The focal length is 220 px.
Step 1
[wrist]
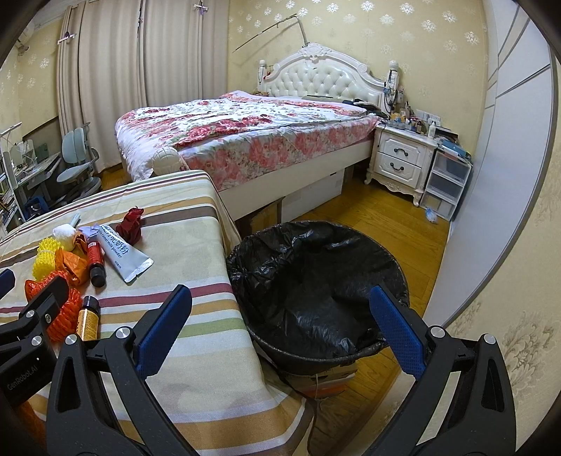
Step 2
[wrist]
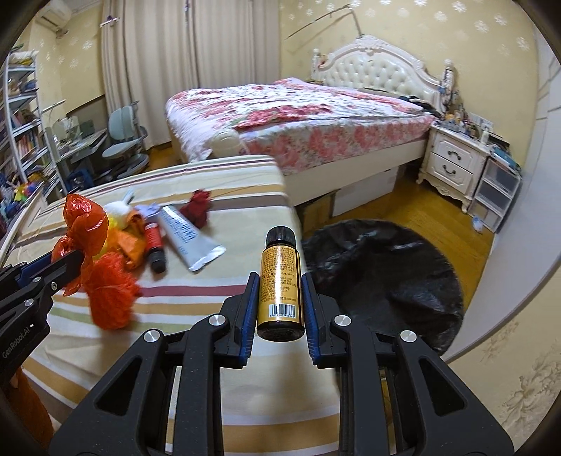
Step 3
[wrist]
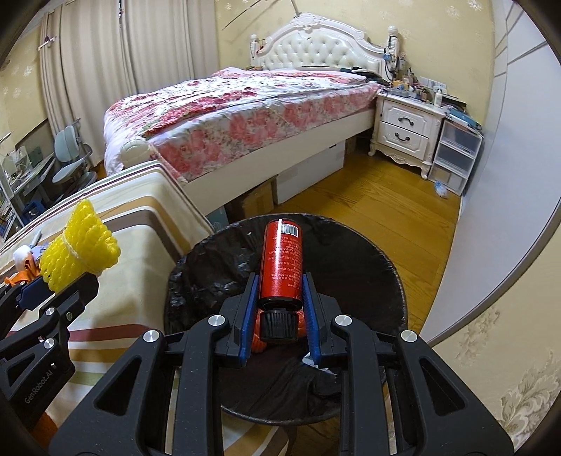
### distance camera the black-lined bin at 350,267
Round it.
about 28 centimetres

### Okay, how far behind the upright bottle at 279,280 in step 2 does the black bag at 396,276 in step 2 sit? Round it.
about 25 centimetres

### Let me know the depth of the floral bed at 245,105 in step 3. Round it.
about 71 centimetres

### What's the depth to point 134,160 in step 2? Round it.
about 203 centimetres

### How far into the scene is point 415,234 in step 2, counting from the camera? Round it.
about 34 centimetres

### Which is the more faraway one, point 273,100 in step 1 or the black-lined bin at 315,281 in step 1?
point 273,100 in step 1

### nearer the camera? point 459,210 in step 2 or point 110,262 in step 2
point 110,262 in step 2

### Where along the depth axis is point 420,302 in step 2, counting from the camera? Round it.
about 30 centimetres

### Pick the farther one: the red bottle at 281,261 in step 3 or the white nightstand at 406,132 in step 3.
the white nightstand

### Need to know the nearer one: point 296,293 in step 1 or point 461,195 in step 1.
point 296,293 in step 1

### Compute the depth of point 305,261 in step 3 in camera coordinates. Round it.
about 32 centimetres

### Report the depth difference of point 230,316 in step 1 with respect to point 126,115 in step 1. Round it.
about -120 centimetres

